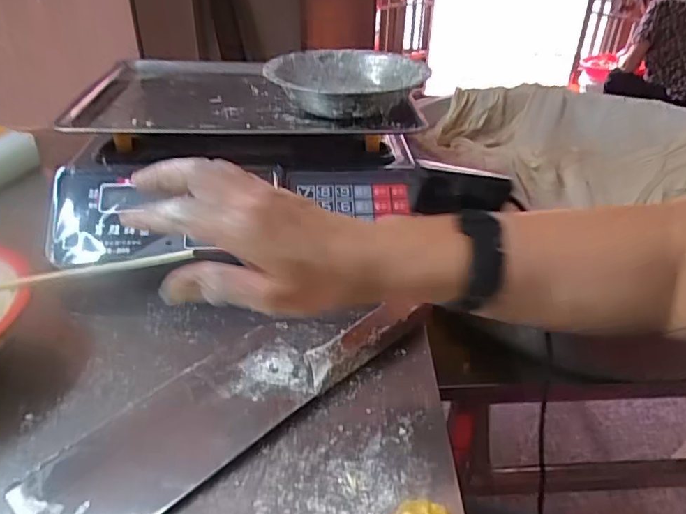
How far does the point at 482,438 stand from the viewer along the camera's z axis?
72.0 cm

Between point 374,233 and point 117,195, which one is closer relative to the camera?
point 374,233

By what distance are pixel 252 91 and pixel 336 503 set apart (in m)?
0.46

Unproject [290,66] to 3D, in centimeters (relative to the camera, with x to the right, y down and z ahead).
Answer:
(-5.5, -20.2, 57.2)

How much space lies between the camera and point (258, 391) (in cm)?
36.6

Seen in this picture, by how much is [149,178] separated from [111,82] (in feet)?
1.01

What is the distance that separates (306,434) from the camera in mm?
348

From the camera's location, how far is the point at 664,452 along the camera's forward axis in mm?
1234

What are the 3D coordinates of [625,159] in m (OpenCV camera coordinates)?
(0.468, -0.162, 0.851)

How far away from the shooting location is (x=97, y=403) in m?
0.37

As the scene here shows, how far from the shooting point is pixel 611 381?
2.054 ft

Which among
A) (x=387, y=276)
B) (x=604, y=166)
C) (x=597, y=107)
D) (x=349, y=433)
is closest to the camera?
(x=387, y=276)

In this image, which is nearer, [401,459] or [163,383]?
[401,459]

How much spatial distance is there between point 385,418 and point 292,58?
0.39m

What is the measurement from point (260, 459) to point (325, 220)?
0.15 metres

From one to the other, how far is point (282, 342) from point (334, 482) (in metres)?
0.12

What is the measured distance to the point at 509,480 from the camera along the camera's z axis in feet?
2.49

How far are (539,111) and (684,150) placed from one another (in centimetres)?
24.7

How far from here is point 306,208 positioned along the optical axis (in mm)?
311

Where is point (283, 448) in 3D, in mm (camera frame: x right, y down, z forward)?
(-37, 121, 340)

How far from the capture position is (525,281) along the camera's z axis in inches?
12.69

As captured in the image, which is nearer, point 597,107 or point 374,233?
point 374,233

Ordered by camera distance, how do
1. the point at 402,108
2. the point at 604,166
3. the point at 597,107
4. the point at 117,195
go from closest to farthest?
1. the point at 117,195
2. the point at 402,108
3. the point at 604,166
4. the point at 597,107
